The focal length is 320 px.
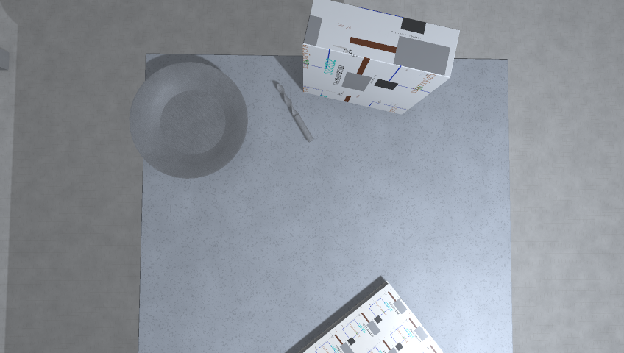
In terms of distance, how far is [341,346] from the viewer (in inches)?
21.15

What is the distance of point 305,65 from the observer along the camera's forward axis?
17.39 inches

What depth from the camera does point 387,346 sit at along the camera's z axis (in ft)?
1.769

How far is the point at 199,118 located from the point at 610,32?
1.723 metres

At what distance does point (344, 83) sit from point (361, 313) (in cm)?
37.9

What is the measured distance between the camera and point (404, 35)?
381mm

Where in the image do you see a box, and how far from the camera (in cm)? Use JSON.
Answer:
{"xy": [374, 56], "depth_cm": 38.0}

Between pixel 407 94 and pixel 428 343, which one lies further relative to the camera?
pixel 428 343

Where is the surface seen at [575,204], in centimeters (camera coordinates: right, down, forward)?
(108.3, 11.6, 130.8)

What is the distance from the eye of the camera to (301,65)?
57.0 cm

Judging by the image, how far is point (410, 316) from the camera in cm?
54.2

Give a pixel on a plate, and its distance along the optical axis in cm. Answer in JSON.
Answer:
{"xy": [188, 120], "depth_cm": 55.8}

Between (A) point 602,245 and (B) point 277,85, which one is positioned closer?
(B) point 277,85

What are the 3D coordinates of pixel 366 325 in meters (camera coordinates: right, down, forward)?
(0.093, 0.252, 0.540)

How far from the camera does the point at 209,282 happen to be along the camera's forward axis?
21.74 inches

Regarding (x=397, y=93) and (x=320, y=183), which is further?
(x=320, y=183)

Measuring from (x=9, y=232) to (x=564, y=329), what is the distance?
7.353 ft

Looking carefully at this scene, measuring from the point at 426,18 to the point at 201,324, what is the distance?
4.486 ft

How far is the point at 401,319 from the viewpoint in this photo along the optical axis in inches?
21.32
